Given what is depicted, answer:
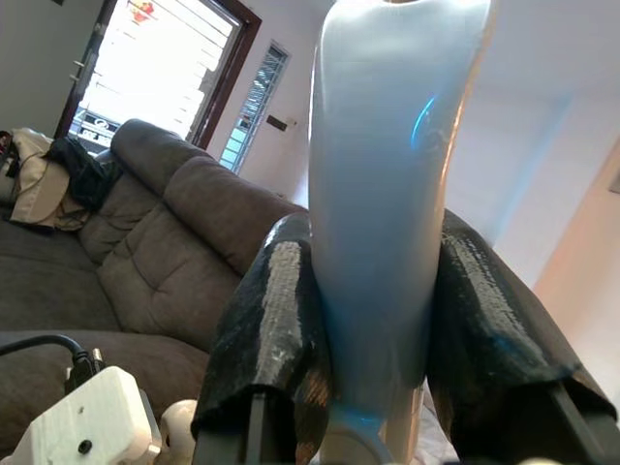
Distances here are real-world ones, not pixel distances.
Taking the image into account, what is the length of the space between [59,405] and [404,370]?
16.2 centimetres

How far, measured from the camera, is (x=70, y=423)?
0.16 m

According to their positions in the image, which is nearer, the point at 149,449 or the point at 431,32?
the point at 431,32

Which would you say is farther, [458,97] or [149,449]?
[149,449]

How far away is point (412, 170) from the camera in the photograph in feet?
0.19

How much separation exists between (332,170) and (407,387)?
4.1 cm

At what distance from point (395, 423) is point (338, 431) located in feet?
0.04

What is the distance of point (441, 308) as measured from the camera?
0.06 m

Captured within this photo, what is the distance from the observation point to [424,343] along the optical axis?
6.6 centimetres

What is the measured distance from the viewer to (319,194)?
0.205ft

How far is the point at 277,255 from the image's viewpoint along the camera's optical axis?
6.4cm

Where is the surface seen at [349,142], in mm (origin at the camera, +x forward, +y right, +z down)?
(61, 6, -13)

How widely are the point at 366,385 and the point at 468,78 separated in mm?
53

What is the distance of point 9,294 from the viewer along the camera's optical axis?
84.8 cm

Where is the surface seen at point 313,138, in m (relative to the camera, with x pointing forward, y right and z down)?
(0.065, 0.000, -0.015)

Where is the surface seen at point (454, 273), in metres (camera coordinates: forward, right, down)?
(0.061, 0.022, 0.007)

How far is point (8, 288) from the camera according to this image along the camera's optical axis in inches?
33.97

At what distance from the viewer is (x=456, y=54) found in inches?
2.40

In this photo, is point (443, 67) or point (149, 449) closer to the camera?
point (443, 67)

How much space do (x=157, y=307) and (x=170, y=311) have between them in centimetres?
3.7

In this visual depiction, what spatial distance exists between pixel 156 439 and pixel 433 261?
0.15 m
